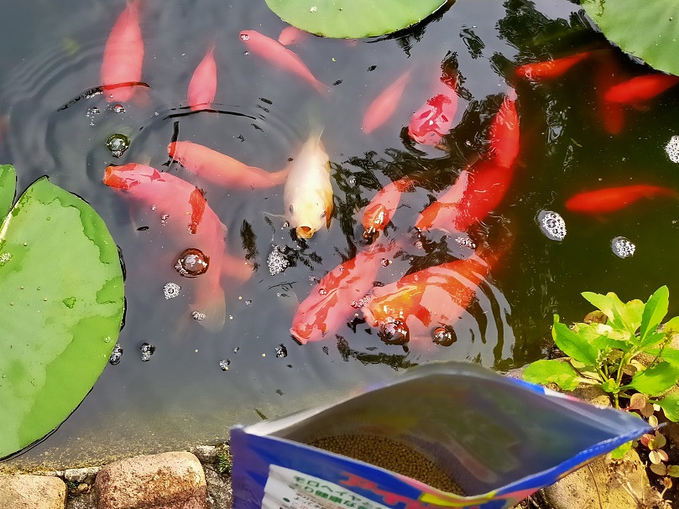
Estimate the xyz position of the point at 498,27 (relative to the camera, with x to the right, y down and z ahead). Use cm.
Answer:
(62, -89, 254)

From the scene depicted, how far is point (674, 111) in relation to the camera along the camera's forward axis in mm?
2486

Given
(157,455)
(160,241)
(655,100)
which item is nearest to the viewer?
(157,455)

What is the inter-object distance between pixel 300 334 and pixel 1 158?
1218mm

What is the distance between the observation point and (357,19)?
91.0 inches

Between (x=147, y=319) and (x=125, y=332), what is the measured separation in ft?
0.25

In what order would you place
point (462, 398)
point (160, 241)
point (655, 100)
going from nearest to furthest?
point (462, 398)
point (160, 241)
point (655, 100)

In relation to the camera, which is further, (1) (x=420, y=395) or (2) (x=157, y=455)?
(2) (x=157, y=455)

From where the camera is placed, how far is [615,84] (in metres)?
2.50

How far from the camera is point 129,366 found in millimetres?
1930

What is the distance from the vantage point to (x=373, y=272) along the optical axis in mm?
2127

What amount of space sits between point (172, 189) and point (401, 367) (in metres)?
0.96

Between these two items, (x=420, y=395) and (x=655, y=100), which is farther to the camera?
(x=655, y=100)

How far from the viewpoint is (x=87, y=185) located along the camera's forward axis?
2.15 meters

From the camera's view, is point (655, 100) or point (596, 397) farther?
point (655, 100)

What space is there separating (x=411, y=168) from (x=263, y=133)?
55 centimetres

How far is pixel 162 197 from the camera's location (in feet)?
6.94

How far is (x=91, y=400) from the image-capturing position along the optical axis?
1.87 meters

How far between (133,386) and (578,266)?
1.53 metres

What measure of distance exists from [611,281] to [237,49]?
159cm

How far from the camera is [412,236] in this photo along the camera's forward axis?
2.21 metres

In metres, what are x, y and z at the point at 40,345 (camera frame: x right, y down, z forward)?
(-0.82, 0.25, 1.70)

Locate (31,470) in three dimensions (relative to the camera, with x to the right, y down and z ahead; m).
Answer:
(-0.86, 0.60, 1.73)
